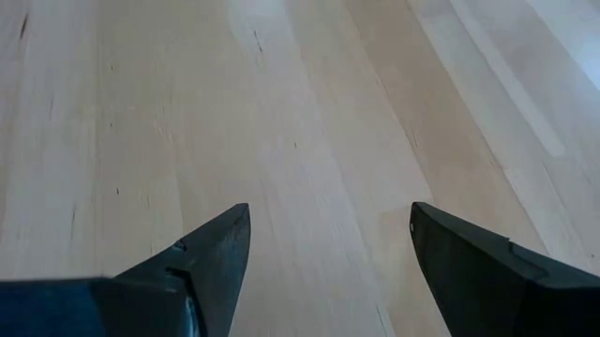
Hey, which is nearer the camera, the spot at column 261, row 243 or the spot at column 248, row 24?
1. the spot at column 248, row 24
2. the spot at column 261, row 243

2

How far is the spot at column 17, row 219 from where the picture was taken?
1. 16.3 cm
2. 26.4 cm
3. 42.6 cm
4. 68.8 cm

1

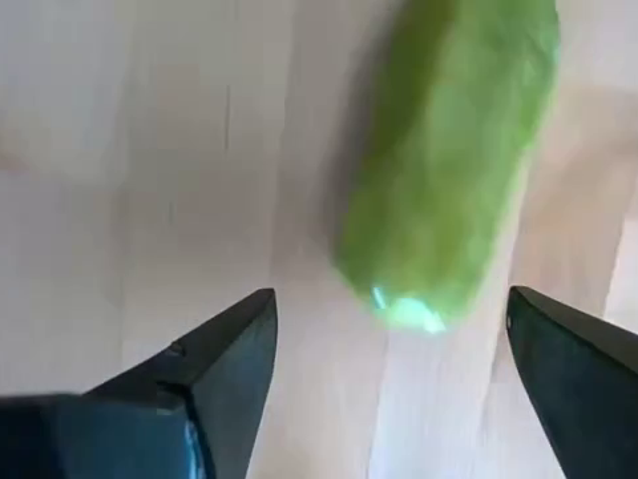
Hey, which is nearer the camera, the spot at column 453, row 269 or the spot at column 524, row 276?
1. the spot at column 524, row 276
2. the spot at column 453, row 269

2

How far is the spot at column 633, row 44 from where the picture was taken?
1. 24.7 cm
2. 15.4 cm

2

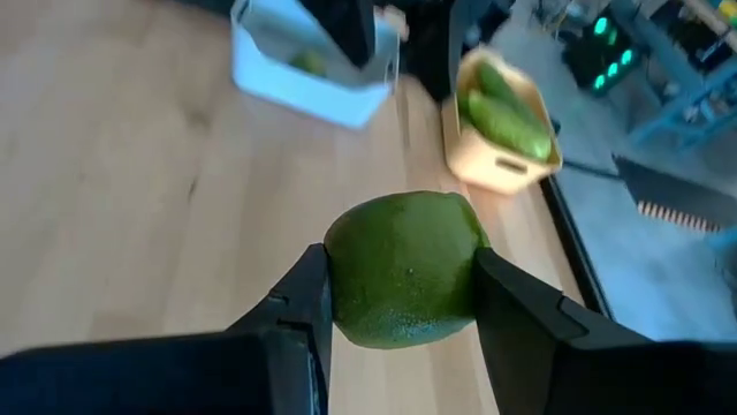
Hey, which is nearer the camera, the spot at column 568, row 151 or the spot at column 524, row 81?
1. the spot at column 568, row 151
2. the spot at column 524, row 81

2

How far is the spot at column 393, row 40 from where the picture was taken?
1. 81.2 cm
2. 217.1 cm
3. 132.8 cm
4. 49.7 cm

4

